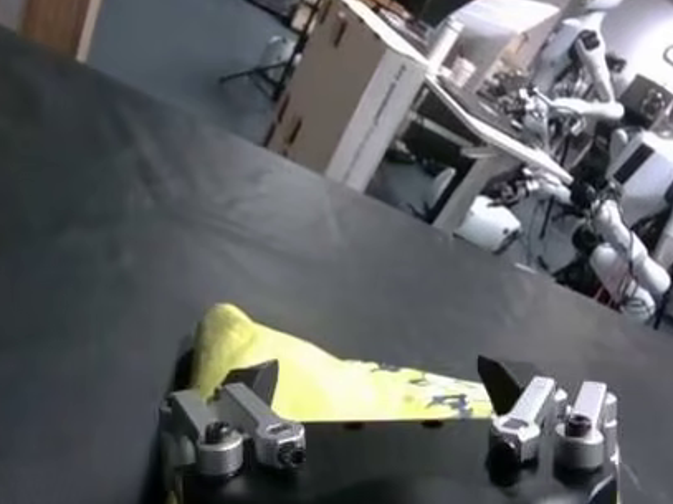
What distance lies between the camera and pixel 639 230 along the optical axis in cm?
198.2

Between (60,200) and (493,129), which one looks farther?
(493,129)

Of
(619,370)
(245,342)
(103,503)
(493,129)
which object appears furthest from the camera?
(493,129)

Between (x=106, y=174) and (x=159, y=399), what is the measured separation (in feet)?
0.66

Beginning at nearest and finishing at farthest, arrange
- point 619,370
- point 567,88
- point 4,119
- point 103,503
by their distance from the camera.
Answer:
point 103,503
point 4,119
point 619,370
point 567,88

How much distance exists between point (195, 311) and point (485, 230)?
2833 mm

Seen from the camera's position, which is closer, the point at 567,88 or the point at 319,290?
the point at 319,290

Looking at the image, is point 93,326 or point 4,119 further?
point 4,119

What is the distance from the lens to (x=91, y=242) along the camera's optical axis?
341 mm

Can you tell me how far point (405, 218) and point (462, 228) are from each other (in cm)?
250.1

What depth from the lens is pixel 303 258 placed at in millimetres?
448

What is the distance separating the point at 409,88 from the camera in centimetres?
119.2

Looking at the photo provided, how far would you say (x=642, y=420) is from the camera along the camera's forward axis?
0.52 meters

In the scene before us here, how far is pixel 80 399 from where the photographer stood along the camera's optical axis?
0.838 ft

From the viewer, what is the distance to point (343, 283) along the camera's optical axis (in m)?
0.45

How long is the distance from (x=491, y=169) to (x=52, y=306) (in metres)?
1.45

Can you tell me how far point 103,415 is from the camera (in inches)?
10.00

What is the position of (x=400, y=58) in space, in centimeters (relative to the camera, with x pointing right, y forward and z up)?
(13.9, 114.8, 41.3)

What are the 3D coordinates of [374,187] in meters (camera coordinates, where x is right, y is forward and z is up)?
(0.220, 3.090, 0.367)

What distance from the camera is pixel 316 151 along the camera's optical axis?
4.473 ft

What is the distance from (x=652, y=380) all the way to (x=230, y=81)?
306.9 centimetres

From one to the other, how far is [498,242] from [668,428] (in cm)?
259.0

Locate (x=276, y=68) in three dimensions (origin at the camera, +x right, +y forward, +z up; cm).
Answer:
(-39.5, 363.7, 122.9)
